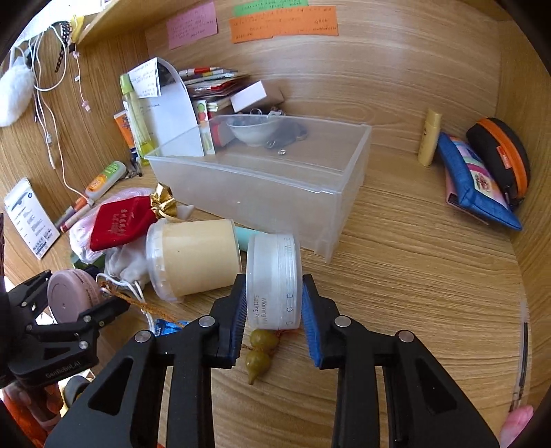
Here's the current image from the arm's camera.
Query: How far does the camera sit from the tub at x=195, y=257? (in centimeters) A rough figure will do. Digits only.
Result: 14
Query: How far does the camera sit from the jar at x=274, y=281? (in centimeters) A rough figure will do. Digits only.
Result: 11
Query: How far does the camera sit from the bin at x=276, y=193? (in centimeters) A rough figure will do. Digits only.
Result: 16
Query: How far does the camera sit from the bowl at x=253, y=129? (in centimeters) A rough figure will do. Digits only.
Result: 32
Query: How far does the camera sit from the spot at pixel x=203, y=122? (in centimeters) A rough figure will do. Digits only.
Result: 34
